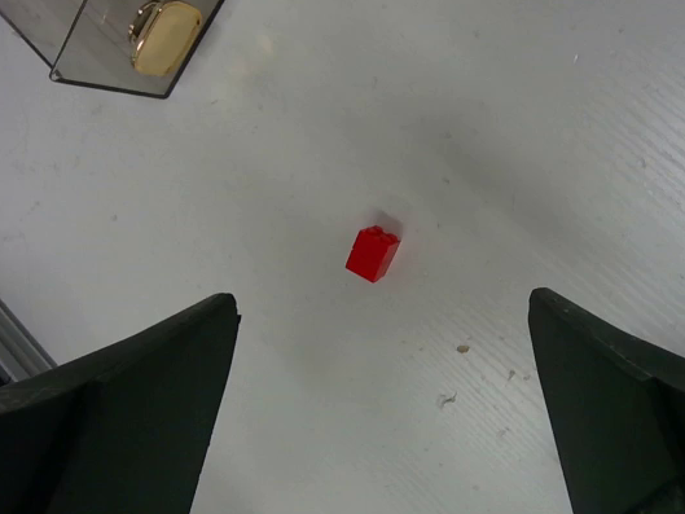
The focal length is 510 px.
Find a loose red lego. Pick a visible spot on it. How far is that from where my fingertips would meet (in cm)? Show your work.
Where the fingertips would meet: pixel (382, 301), depth ~ 14.9 cm
Loose red lego: pixel (372, 254), depth ~ 23.2 cm
Forward = object depth - fingertip depth = 23.2 - 14.9 = 8.3 cm
Right of the fingertips ~ -0.7 cm
Down from the fingertips ~ -1.1 cm
Total distance = sqrt(forward**2 + right**2 + down**2) = sqrt(8.3**2 + (-0.7)**2 + (-1.1)**2) = 8.4 cm
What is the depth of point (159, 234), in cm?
29.2
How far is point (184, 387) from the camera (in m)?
0.111
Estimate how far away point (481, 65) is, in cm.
22.0
